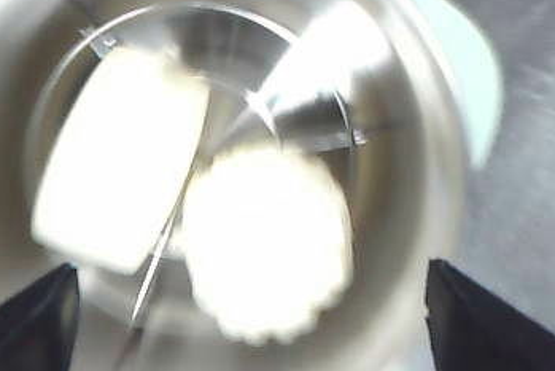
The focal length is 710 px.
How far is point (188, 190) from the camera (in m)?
0.217
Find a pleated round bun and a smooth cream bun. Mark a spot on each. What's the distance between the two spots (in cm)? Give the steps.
Pleated round bun: pixel (269, 241), depth ≈ 20.4 cm
Smooth cream bun: pixel (121, 155), depth ≈ 19.8 cm
Offset in the image plane ≈ 4.8 cm
Depth offset = 20.4 - 19.8 = 0.6 cm
Straight-line distance = √(offset in the image plane² + depth offset²) = √(4.8² + 0.6²) = 4.8 cm
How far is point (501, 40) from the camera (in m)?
0.312
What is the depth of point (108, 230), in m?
0.199
